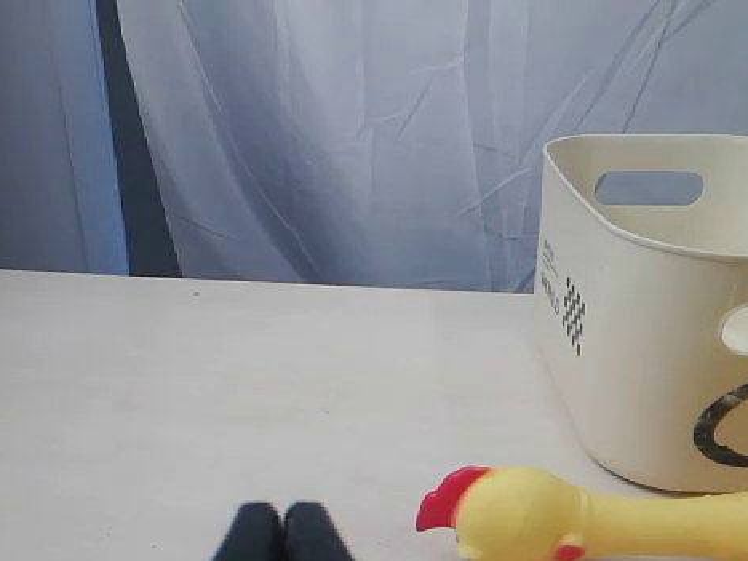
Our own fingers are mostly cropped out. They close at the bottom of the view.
How far must the jaws travel forward to reach the level of the long yellow rubber chicken at (x=525, y=523) in inches? Tell me briefly. Answer: 7.9 inches from the fingertips.
quick check: the long yellow rubber chicken at (x=525, y=523) left or right of the tool tip
Tell me briefly. Answer: The long yellow rubber chicken at (x=525, y=523)? right.
